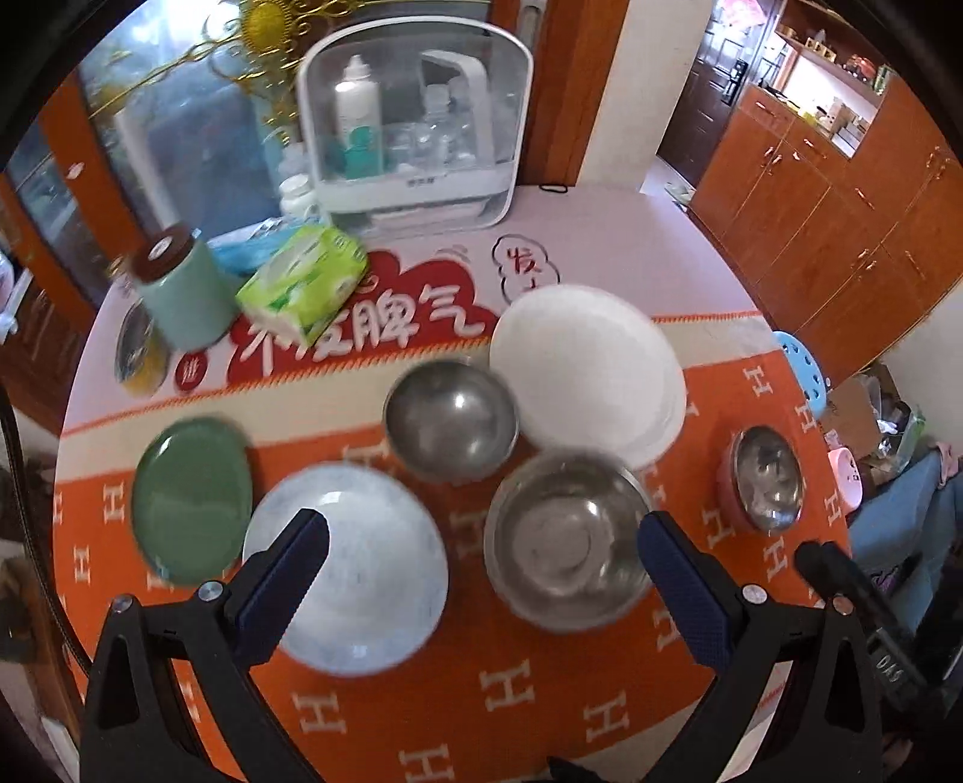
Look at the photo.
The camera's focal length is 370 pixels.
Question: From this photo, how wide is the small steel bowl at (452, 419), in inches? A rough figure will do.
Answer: 4 in

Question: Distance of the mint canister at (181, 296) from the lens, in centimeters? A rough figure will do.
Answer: 28 cm

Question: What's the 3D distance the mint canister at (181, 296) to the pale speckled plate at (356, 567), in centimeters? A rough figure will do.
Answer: 33 cm

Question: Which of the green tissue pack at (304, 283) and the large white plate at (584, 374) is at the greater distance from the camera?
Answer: the large white plate

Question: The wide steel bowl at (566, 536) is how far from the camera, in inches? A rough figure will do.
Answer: 12 in

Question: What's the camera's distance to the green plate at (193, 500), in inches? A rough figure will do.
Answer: 11 in

